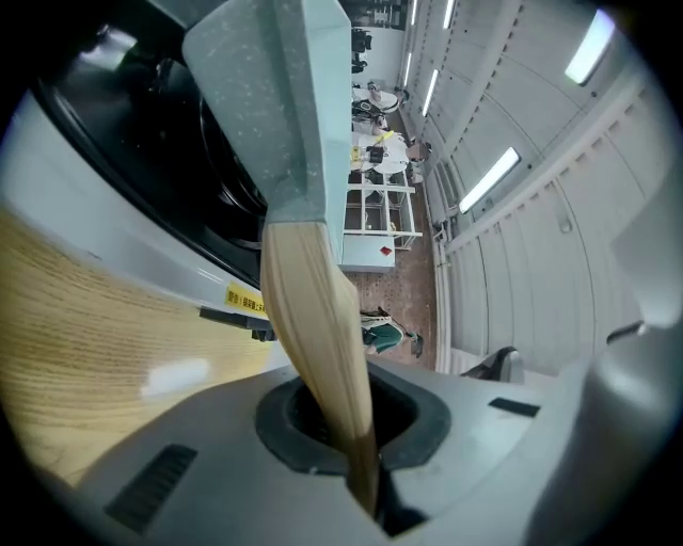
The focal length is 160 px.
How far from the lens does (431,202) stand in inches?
124.60

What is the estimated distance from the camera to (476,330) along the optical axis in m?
2.10

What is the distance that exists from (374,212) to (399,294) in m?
1.80

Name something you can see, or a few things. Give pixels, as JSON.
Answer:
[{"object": "pan", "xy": [276, 97]}, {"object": "handle", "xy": [315, 309]}]

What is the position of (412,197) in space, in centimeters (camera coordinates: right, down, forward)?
(160.6, -185.1, 341.6)

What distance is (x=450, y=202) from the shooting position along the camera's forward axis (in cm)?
254.5

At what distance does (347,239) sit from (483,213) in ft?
7.42

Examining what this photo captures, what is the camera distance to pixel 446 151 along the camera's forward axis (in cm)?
252.7

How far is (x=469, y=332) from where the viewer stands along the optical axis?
2275mm

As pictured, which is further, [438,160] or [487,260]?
[438,160]

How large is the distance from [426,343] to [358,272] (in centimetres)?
192.4

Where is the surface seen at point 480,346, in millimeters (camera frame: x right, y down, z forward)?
(2048, 1059, 1872)

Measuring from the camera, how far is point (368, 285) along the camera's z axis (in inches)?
119.71

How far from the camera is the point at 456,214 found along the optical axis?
2717 mm

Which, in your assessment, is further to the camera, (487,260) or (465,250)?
(465,250)

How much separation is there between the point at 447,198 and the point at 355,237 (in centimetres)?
199.2

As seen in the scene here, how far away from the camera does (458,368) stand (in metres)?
2.37
